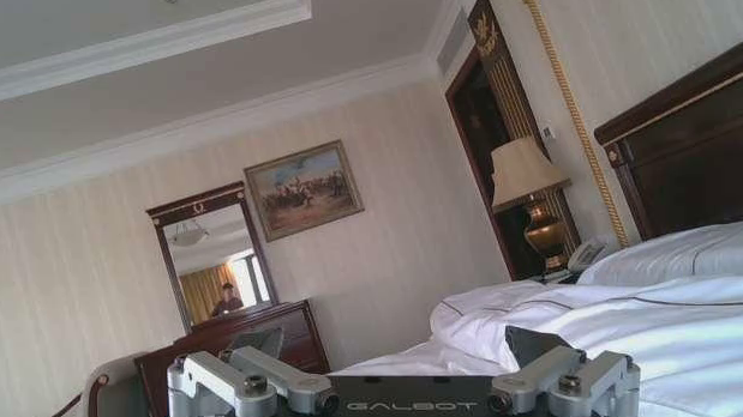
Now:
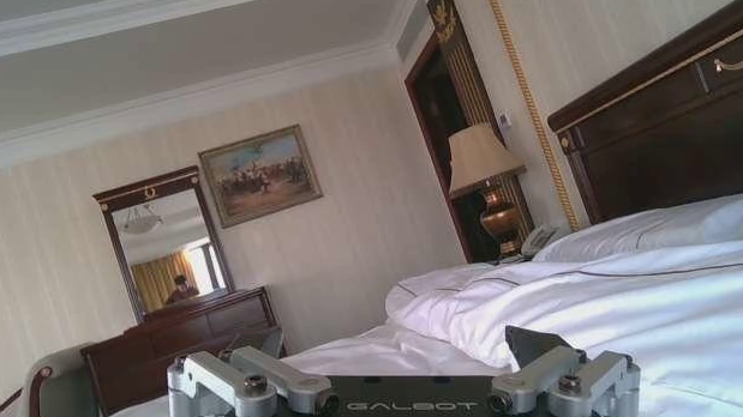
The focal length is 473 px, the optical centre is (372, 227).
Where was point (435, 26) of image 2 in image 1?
[475, 40]
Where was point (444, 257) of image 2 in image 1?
[487, 273]
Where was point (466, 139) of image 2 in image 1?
[509, 153]
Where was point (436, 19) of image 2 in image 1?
[477, 33]
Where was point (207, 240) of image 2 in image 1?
[251, 251]
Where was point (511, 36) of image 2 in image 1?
[555, 49]
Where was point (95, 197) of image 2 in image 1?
[148, 212]
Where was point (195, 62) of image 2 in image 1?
[241, 82]
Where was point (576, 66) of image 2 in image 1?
[624, 78]
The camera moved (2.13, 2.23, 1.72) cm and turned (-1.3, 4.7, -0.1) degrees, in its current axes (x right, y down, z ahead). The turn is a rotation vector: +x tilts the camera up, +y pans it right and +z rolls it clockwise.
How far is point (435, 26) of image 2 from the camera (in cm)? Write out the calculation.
In image 1: (475, 40)
Lens distortion: small
Without the rotation = (475, 40) rotated by (1.3, -4.7, 0.1) degrees = (436, 30)
Shift in y = 30 - 26 = 4 px, too small to triangulate
Depth ~ 294.2 cm
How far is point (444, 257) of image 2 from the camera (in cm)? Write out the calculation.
In image 1: (487, 273)
Lens distortion: small
Without the rotation = (487, 273) rotated by (1.3, -4.7, 0.1) degrees = (446, 262)
Shift in y = 262 - 257 = 5 px, too small to triangulate
Depth ~ 373.6 cm
